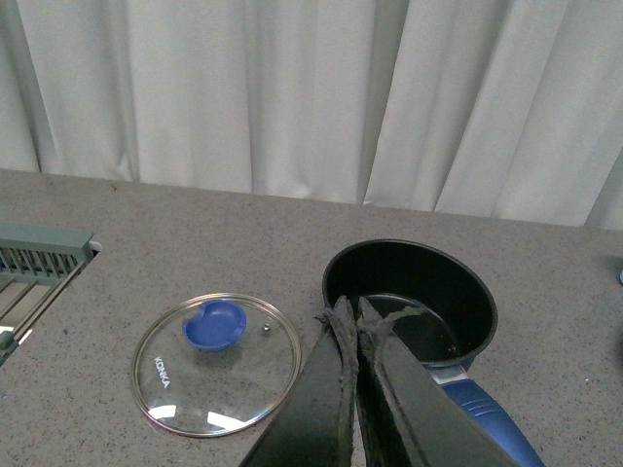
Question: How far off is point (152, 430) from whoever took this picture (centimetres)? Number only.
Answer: 33.9

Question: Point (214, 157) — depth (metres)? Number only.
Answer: 0.651

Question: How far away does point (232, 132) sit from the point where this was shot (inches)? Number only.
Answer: 24.5

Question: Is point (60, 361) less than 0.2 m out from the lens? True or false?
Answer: false

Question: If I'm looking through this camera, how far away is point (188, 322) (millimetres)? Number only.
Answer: 373

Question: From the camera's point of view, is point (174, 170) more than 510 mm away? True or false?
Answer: true

